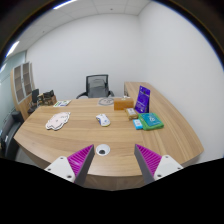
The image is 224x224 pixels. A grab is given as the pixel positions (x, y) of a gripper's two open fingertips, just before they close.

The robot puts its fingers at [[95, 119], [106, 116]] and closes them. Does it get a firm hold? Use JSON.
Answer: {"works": true}

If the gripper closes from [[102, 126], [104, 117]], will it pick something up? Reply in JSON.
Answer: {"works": false, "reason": "finger_hits_object"}

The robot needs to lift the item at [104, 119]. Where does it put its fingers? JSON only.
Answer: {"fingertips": [[97, 123], [109, 119]]}

